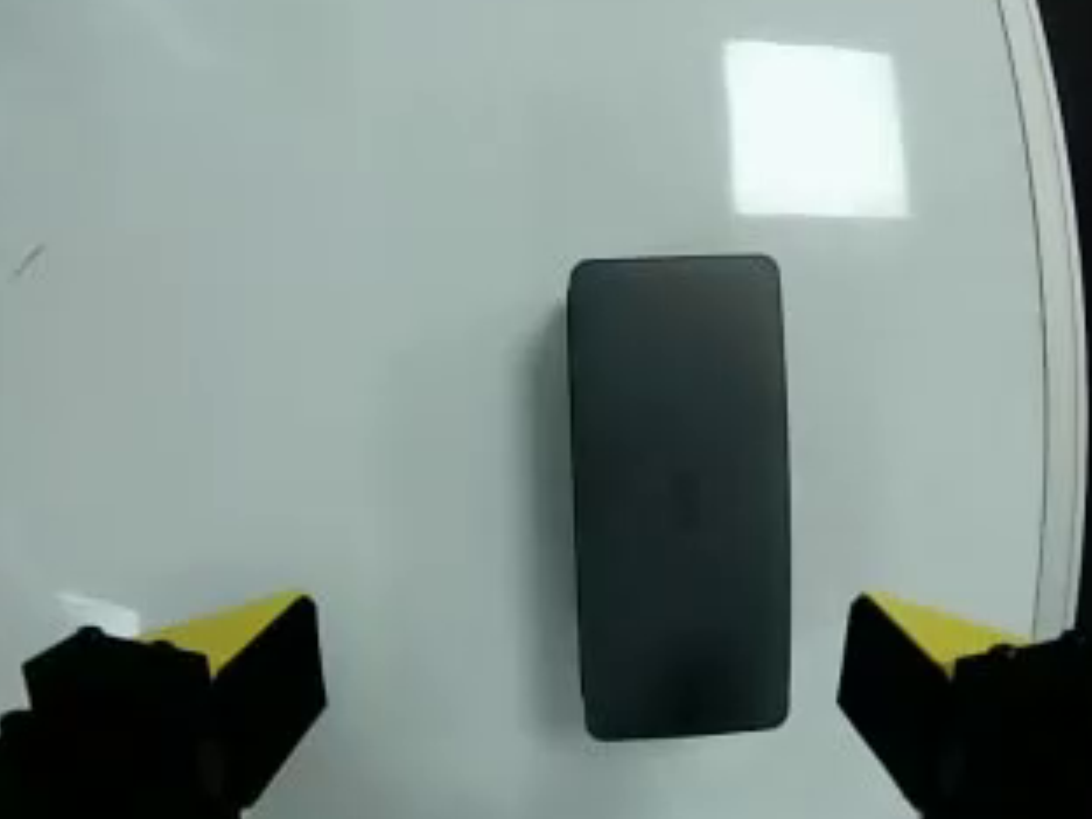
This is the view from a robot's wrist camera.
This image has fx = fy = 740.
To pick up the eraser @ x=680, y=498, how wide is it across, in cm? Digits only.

4.7

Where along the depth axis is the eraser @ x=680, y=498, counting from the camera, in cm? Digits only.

15.3

